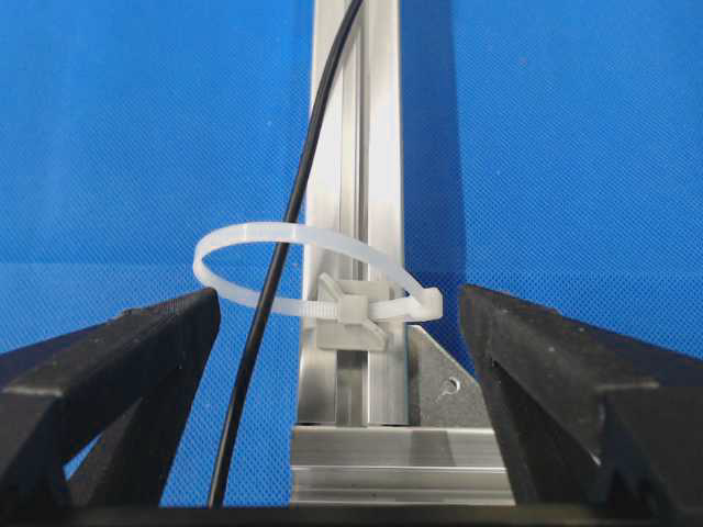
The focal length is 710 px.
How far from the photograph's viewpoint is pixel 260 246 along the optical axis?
0.799 feet

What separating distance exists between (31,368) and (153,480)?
0.04m

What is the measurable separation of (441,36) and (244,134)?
89 millimetres

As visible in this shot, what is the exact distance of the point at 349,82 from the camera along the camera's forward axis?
0.787ft

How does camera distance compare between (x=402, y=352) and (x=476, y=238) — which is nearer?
(x=402, y=352)

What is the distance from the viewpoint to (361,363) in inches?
7.77

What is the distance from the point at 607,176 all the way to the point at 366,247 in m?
0.13

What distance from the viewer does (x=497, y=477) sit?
186mm

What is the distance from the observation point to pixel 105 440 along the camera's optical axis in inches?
4.48

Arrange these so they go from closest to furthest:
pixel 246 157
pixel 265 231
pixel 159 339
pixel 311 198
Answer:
pixel 159 339 → pixel 265 231 → pixel 311 198 → pixel 246 157

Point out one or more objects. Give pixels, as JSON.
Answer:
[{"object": "wire", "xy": [294, 199]}]

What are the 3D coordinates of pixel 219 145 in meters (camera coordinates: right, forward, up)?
(-0.047, 0.263, 0.047)

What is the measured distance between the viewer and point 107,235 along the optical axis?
247mm

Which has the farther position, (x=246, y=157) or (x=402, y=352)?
(x=246, y=157)

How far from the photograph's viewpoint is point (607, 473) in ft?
0.28

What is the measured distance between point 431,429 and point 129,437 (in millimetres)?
93

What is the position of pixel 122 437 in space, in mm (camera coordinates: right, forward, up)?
(-36, 114, -26)

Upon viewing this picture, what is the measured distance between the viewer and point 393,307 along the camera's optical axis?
0.19 metres
